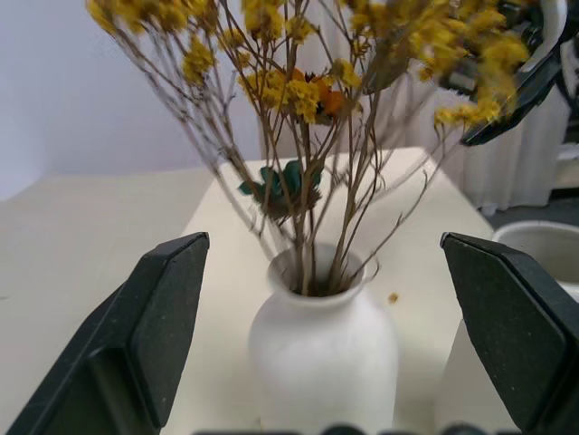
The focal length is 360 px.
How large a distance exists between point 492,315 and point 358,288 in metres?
0.088

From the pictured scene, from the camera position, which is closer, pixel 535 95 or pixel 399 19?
pixel 399 19

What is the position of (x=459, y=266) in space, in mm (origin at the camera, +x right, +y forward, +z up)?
(45, 95, -13)

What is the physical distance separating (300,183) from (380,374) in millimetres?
101

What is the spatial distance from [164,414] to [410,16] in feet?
0.401

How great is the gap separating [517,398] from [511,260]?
0.028m

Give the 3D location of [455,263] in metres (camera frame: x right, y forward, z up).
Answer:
(0.046, 0.097, -0.012)

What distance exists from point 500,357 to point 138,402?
74mm

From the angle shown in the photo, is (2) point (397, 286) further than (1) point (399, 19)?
Yes

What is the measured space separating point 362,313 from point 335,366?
0.030 m

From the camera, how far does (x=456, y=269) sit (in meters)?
0.096

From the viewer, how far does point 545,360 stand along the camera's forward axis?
0.207 ft

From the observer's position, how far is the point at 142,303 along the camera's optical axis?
0.211 ft

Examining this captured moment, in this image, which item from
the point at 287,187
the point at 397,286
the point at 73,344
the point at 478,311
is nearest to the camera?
the point at 73,344

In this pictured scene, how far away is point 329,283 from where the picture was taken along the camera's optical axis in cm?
18.0

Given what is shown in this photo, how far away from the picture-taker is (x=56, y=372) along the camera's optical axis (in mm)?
55

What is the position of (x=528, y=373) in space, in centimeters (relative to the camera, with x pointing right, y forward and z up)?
(4.6, 6.7, -3.0)

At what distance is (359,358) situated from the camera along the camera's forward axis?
0.536ft

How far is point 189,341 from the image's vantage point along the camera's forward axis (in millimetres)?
84

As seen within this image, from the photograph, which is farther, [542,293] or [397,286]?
[397,286]

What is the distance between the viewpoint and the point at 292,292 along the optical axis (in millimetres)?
175

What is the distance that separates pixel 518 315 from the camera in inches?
2.76

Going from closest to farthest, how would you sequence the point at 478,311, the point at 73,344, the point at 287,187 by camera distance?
1. the point at 73,344
2. the point at 478,311
3. the point at 287,187
